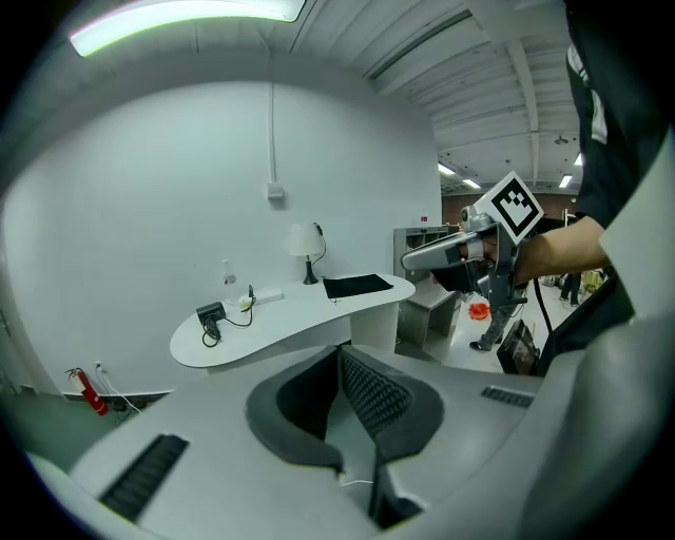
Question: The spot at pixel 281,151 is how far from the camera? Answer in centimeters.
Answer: 81.1 cm

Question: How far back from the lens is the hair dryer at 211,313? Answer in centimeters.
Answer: 55.5 cm

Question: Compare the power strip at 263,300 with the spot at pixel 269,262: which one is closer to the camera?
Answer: The power strip at 263,300

